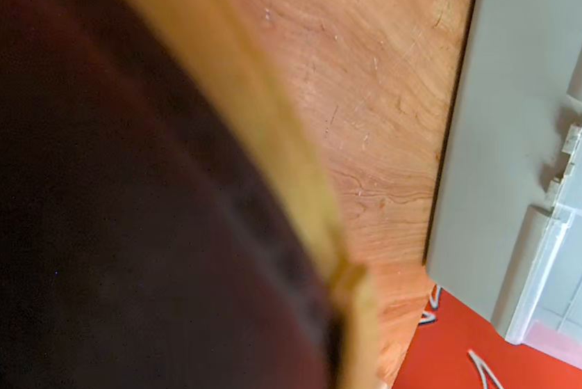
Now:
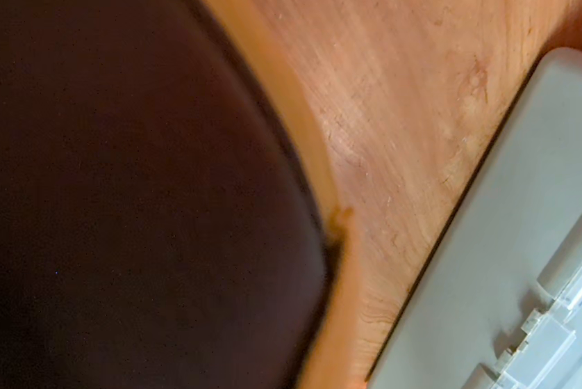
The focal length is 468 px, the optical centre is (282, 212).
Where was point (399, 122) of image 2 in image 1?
out of view
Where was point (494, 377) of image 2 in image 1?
[548, 213]
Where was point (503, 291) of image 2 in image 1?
[534, 119]
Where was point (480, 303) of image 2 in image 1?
[513, 141]
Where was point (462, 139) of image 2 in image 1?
out of view
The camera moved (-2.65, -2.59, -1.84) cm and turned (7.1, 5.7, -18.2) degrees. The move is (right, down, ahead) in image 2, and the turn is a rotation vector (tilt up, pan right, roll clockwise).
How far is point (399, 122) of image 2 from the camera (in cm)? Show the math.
Match in image 1: out of view, so can't triangulate
Estimated depth ≈ 27.5 cm
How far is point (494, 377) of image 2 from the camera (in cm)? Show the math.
Match in image 1: (548, 213)
Lens distortion: small, but non-square pixels can throw off triangulation
Estimated depth ≈ 39.8 cm
